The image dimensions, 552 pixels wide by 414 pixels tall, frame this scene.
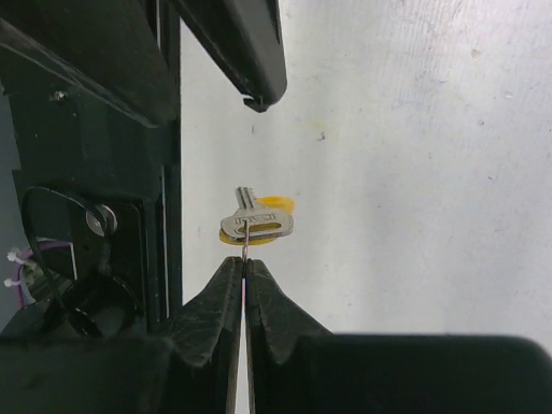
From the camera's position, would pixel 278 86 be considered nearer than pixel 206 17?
No

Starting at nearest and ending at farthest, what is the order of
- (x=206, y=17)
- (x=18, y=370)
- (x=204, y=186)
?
(x=18, y=370)
(x=206, y=17)
(x=204, y=186)

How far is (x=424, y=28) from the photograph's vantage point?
0.265 metres

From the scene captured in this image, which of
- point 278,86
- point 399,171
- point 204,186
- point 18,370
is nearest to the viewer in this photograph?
point 18,370

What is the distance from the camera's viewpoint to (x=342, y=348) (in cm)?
3.3

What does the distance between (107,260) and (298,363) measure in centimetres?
36.0

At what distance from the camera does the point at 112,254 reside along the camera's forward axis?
0.363m

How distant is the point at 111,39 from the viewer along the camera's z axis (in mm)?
88

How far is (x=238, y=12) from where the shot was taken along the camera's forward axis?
0.237 feet

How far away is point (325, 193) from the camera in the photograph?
12.43 inches

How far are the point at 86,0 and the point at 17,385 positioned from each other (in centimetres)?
7.7

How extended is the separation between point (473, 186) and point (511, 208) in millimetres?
29

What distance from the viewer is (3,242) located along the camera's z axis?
0.399 meters

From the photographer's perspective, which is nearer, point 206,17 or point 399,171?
point 206,17

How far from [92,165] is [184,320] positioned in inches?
11.75

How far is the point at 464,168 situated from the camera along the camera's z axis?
291 millimetres

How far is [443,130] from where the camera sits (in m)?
0.284

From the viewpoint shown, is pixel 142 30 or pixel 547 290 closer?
pixel 142 30

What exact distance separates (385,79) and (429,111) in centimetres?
3.6

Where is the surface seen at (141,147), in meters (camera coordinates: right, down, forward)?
(-0.108, -0.047, 0.334)

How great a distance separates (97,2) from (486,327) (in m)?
0.342

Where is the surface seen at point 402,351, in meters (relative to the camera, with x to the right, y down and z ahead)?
(0.010, 0.011, 0.033)

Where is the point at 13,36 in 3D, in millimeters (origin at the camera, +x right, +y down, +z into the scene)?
(-47, -31, 73)
